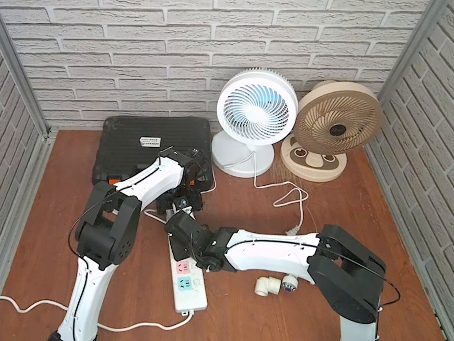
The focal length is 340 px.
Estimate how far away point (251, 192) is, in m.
1.066
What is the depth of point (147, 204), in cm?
64.0
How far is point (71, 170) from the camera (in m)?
1.116
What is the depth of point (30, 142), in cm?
118.5
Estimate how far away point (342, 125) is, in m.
0.924
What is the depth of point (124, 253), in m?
0.590
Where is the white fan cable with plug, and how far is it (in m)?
(295, 230), 0.937 m
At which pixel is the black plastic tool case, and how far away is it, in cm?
(124, 144), 108.1 cm
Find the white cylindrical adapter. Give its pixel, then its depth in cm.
(264, 286), 84.7 cm
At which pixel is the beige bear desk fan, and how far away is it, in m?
(334, 121), 0.923 m
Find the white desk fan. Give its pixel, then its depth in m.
(254, 115), 0.934 m
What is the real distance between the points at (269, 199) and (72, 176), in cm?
63.0
